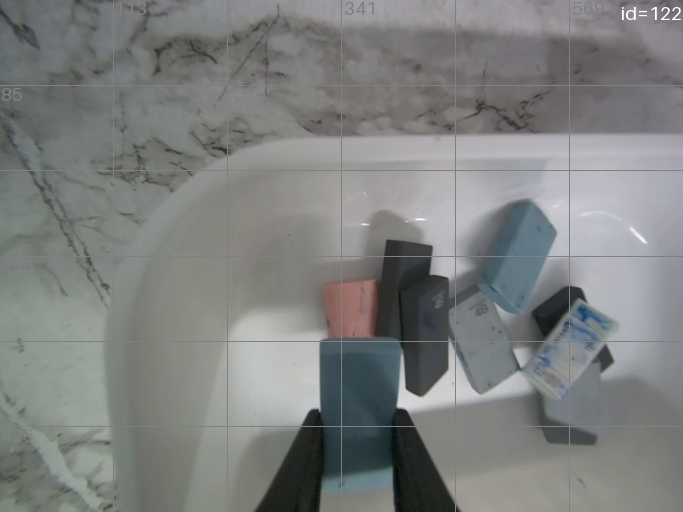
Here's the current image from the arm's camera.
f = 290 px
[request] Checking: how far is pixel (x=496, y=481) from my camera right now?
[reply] 14.8 centimetres
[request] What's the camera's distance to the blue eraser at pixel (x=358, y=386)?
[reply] 8.5 centimetres
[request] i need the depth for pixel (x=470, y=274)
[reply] 13.4 centimetres
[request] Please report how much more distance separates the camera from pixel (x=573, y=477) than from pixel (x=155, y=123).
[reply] 3.5 centimetres
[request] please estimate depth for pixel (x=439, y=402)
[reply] 13.9 centimetres
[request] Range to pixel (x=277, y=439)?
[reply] 12.9 centimetres
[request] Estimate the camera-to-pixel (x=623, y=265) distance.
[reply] 14.3 centimetres
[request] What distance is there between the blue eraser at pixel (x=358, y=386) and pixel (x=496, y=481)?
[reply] 12.6 centimetres
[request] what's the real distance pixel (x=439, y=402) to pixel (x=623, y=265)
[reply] 11.6 centimetres
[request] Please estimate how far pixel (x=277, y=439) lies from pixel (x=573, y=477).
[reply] 16.5 centimetres
